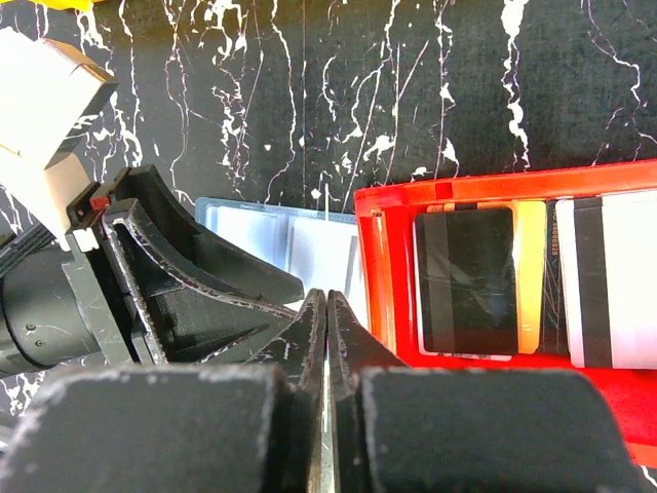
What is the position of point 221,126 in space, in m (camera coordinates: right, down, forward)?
(-0.082, -0.091, 0.294)

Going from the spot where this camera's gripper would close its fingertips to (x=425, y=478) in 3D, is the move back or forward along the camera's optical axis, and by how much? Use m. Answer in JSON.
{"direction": "back", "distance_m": 0.114}

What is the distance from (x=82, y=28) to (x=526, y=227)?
0.37 metres

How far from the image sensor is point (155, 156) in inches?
12.62

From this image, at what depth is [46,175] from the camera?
0.15 metres

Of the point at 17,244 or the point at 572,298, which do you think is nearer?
the point at 17,244

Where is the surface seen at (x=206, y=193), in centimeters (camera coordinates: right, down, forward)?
(-9.6, -4.4, 30.8)

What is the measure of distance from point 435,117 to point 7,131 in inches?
8.09

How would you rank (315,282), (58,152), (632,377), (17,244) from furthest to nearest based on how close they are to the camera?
(315,282) → (632,377) → (17,244) → (58,152)

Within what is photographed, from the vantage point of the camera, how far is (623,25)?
0.20m

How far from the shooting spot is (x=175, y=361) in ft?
0.60

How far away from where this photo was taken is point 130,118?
324 mm

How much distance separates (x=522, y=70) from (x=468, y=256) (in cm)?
10.6

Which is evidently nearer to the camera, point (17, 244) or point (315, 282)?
point (17, 244)

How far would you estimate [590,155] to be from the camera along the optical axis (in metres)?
0.21

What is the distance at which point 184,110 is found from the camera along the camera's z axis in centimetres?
30.3

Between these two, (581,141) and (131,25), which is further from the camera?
(131,25)

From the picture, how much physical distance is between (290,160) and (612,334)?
21.6cm

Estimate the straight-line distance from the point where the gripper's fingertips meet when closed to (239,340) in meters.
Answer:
0.07

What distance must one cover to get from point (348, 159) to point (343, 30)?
8.0 cm

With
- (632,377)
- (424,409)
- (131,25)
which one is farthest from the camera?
(131,25)

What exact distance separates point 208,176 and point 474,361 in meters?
0.23

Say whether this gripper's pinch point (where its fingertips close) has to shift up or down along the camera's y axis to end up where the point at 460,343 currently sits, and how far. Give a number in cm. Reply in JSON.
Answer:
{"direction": "down", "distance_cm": 3.6}

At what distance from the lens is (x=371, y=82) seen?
24.9 cm

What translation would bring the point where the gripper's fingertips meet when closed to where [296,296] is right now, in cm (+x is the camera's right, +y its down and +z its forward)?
(-2.2, 1.0, 11.5)

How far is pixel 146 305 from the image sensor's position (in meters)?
0.16

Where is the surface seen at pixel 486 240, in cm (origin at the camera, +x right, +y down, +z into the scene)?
(8.7, -0.6, 22.7)
